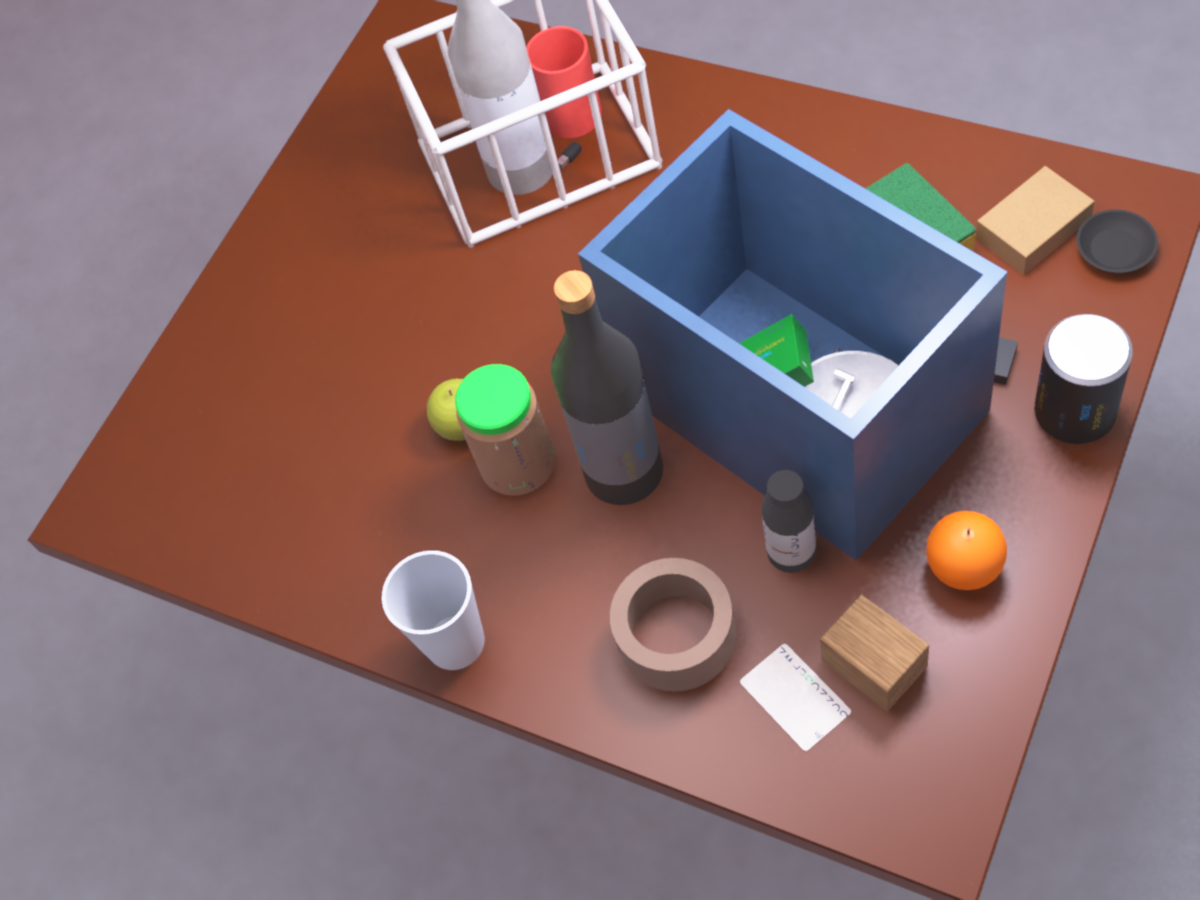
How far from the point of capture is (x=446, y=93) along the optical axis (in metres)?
1.79

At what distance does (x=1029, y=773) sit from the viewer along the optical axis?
204.2 centimetres

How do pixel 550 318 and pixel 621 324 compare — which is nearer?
pixel 621 324

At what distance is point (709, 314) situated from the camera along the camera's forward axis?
1590 millimetres

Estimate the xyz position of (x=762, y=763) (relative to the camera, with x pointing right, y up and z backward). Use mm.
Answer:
(138, -267, -1357)

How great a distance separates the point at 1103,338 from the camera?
138.7 cm

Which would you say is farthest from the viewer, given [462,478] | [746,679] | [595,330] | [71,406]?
[71,406]

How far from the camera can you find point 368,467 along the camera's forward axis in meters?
1.56

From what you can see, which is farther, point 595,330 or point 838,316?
point 838,316

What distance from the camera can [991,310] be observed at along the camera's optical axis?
1.33 m

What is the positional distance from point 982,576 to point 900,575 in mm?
83

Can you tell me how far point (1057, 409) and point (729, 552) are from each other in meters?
0.32

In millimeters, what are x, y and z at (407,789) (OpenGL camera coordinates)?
(-260, -459, -2155)

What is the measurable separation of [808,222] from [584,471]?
0.31m

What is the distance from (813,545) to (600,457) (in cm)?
20.5

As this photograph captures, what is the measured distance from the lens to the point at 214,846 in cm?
215.5

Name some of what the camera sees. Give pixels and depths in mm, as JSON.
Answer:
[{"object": "cup", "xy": [431, 604], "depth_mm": 1440}, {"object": "bowl", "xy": [1117, 241], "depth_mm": 1561}]

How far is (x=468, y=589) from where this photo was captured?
1357 mm
